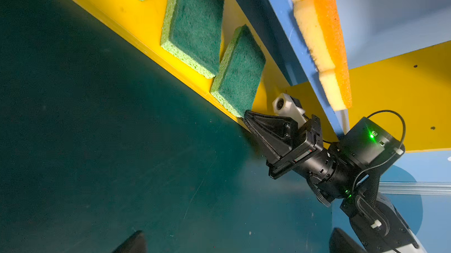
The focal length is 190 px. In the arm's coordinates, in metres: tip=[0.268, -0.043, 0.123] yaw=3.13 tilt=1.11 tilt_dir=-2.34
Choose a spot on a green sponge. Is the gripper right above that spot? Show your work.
Green sponge: at (190, 38)
Spot straight below the gripper: (126, 216)
Offset right in the picture ≈ 0.026 m
Offset up in the picture ≈ 0.165 m
Picture right, in the arm's axes = (cos(yaw), sin(yaw)) = (cos(3.13), sin(3.13)) = (-1.000, 0.012)
Picture up, in the arm's axes = (-sin(yaw), cos(yaw)) = (-0.012, -1.000)
Move = offset right × picture right + offset up × picture up = 0.026 × (-1.000, 0.012) + 0.165 × (-0.012, -1.000) = (-0.028, -0.165) m
Target = tip + move = (0.268, -0.043) + (-0.028, -0.165) = (0.240, -0.208) m
Length of the move = √((-0.028)² + (-0.165)²) = 0.167 m
Lined up (within 0.02 m)? 0.167 ≥ 0.02, so no
